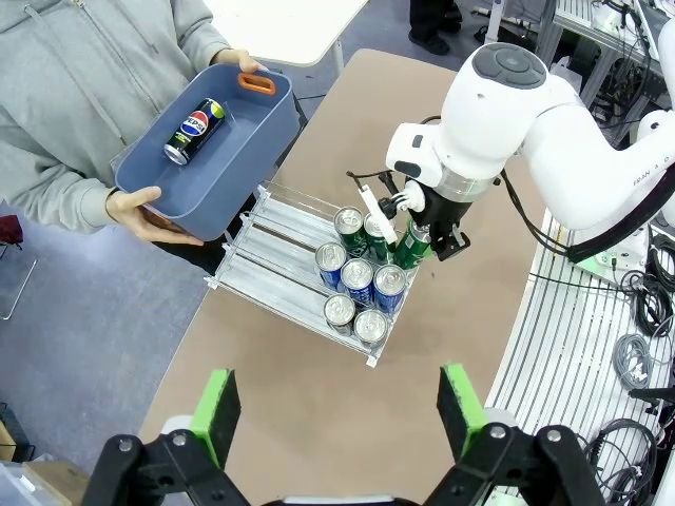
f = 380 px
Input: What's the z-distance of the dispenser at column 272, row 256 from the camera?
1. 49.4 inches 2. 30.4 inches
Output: 2.
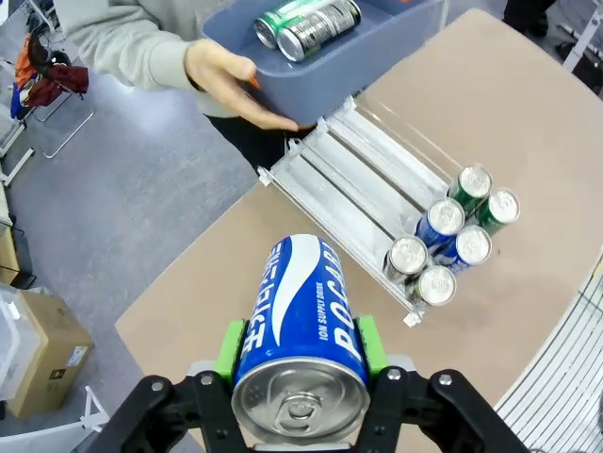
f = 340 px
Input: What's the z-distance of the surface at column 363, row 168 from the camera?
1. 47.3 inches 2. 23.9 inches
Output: 2.
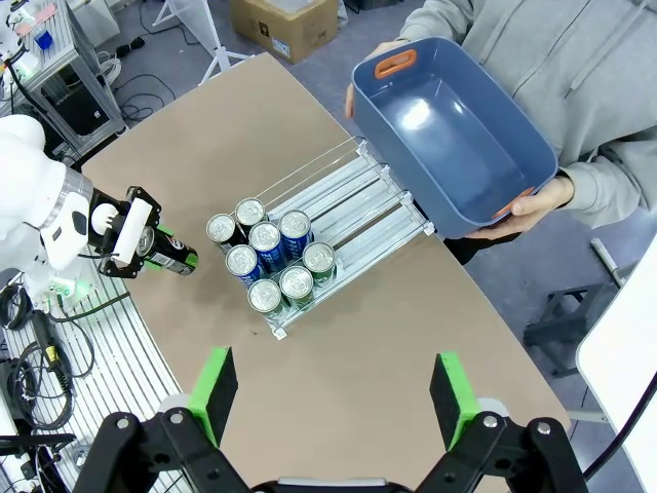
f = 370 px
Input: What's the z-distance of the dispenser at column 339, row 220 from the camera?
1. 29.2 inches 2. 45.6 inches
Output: 1.
